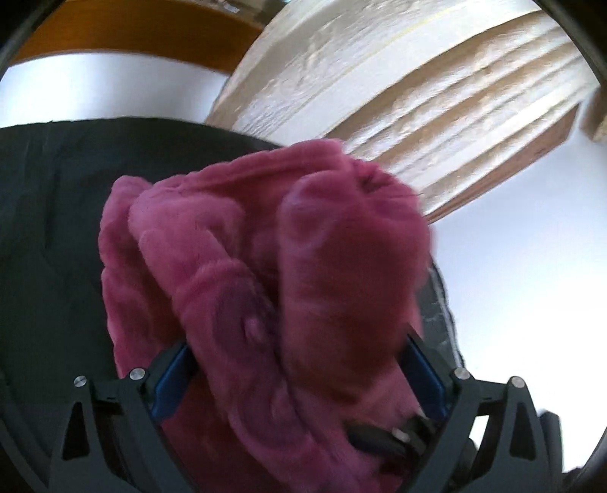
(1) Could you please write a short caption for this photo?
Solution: Gripper with soft pink fabric
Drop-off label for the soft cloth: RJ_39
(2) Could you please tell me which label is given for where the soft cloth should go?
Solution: The soft cloth should go to the place labelled RJ_39.
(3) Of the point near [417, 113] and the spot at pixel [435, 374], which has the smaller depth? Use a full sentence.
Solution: Between the point near [417, 113] and the spot at pixel [435, 374], the lens is nearest to the spot at pixel [435, 374].
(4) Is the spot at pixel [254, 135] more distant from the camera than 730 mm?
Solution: No
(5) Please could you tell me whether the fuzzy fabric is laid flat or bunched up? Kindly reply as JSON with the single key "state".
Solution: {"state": "bunched up"}
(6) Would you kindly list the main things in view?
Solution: In view are a bunched pink fuzzy cloth, the dark gripper fingers with blue pads, a black surface, a pale ridged panel or moulding, some brown trim and a plain white area.
